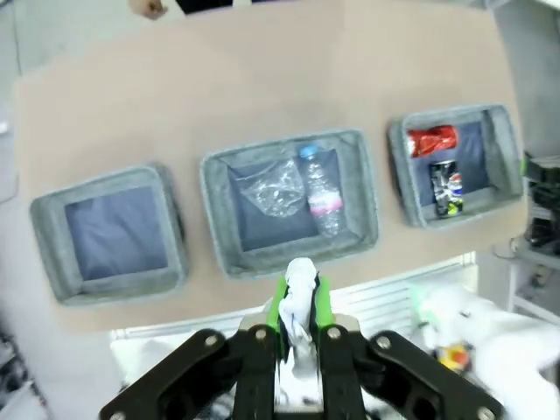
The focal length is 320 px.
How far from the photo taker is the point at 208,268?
598 mm

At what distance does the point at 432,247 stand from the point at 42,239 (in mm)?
811

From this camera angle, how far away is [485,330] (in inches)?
22.99

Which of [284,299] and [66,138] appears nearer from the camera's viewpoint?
[284,299]

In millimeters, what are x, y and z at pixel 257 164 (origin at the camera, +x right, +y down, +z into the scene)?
(-46, -93, 575)

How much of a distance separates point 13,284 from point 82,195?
155.3 cm

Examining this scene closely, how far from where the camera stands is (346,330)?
0.12 metres

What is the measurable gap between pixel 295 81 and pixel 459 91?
0.38 metres

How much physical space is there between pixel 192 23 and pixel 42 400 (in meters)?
2.48

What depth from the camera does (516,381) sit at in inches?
16.60

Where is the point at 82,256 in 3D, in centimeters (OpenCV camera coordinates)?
(-41.1, 8.5, 55.9)

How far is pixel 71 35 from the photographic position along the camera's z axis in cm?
124.0

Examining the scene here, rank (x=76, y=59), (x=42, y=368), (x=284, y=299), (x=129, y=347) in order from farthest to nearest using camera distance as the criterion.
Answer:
(x=42, y=368)
(x=129, y=347)
(x=76, y=59)
(x=284, y=299)

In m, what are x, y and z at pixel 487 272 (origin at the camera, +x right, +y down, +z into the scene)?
(1.323, 0.368, 1.728)

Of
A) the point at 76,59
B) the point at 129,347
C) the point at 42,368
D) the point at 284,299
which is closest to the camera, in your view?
the point at 284,299

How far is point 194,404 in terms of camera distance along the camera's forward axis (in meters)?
0.10

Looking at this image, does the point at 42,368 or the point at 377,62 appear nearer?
the point at 377,62

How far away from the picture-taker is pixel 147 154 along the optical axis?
0.56 metres

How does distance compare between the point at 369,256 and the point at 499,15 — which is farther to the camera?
the point at 499,15

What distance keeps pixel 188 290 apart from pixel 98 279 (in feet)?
0.64

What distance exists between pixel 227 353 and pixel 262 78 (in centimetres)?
54.6

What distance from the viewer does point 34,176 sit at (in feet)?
1.74

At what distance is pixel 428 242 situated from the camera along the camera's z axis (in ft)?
2.11
